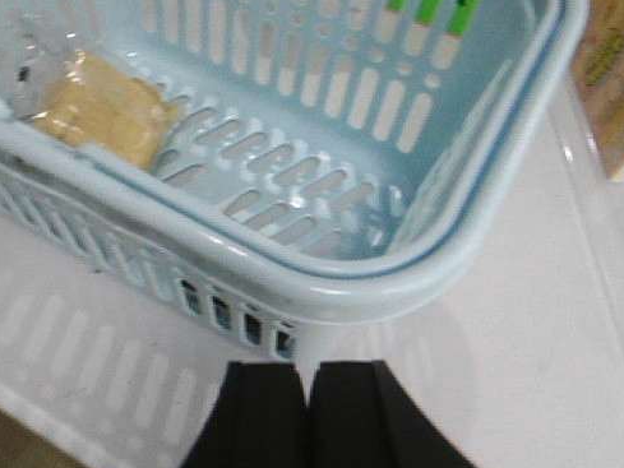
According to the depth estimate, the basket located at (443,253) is 21.4 cm from the camera.
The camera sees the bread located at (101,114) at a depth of 38.3 cm.
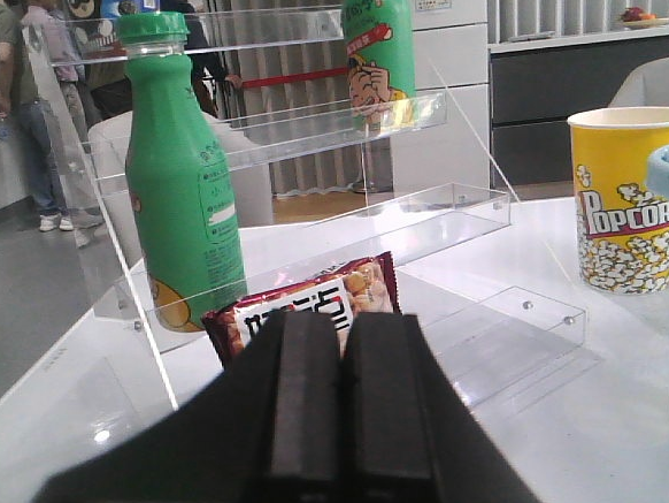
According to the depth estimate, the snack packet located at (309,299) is 37.1 cm from the camera.
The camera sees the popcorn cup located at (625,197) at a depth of 53.0 cm.
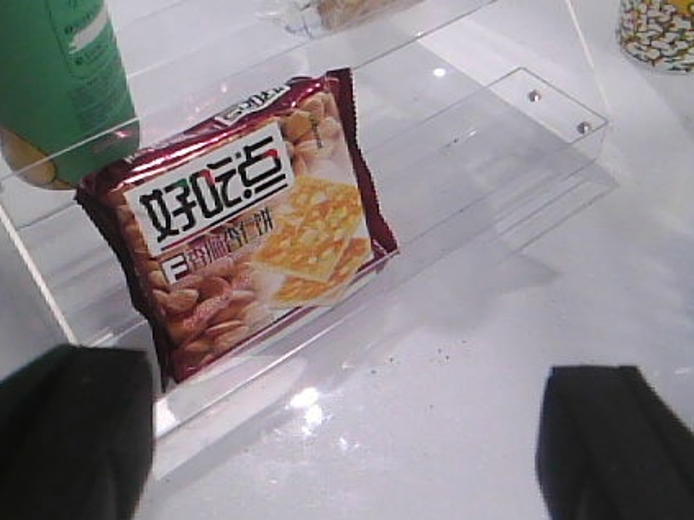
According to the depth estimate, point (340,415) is 41.3 cm from the camera.
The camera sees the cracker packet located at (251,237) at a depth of 39.0 cm.
